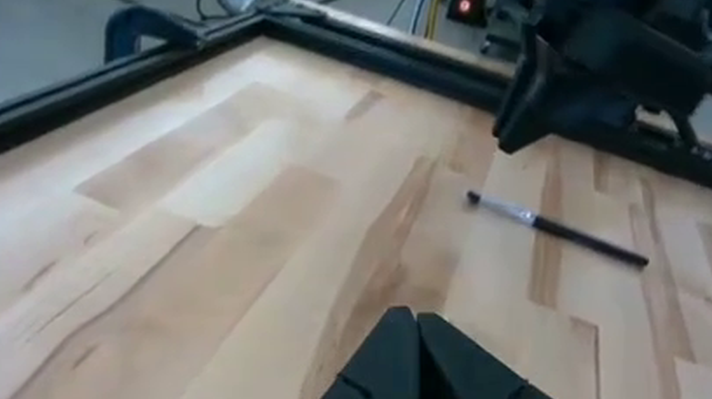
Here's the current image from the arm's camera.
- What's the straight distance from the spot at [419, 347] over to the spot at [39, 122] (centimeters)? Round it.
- 35 cm
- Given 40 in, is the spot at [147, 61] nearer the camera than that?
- yes
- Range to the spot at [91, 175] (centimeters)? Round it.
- 34 cm
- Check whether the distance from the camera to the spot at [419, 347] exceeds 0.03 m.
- yes
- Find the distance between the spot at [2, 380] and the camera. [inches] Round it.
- 8 in
